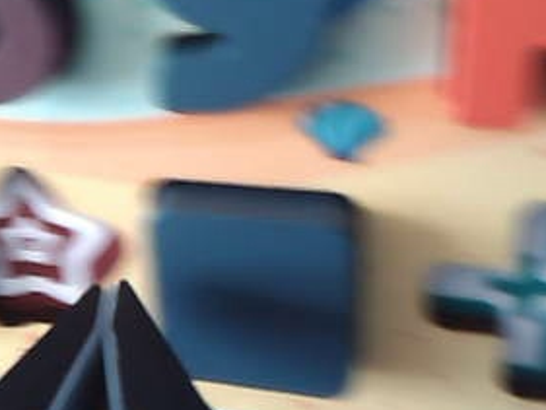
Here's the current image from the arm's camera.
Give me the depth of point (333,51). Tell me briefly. Its depth is about 12.5 cm.
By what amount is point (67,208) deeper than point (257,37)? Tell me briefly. 3.0 cm behind.
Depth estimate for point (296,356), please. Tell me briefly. Roughly 14.4 cm from the viewpoint.
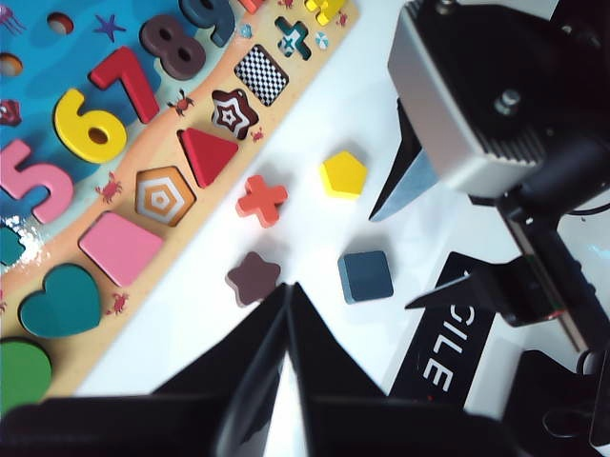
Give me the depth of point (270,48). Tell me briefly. Its depth is about 34.6 cm.
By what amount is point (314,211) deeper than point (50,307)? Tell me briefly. 10.0 cm behind.
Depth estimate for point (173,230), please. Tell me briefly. Roughly 28.4 cm from the viewpoint.
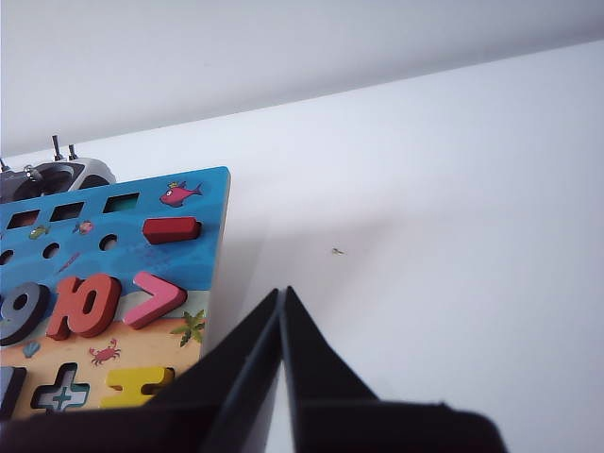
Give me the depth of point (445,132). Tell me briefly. Its depth is about 39.7 cm.
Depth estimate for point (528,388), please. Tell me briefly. Roughly 19.7 cm from the viewpoint.
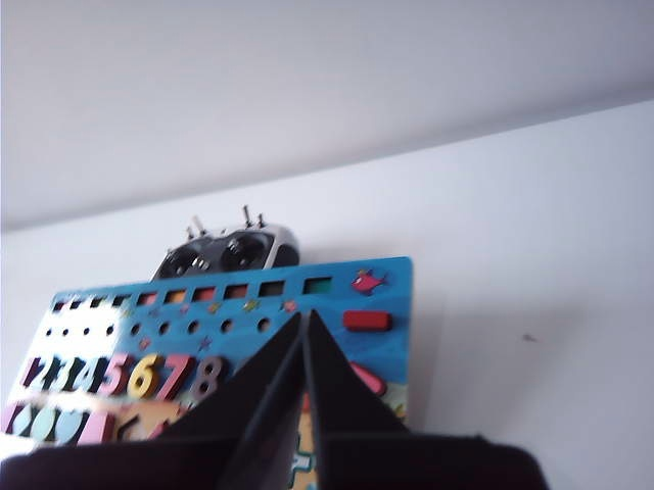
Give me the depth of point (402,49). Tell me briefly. Its depth is about 53.3 cm.
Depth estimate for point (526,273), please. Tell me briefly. Roughly 38.5 cm from the viewpoint.
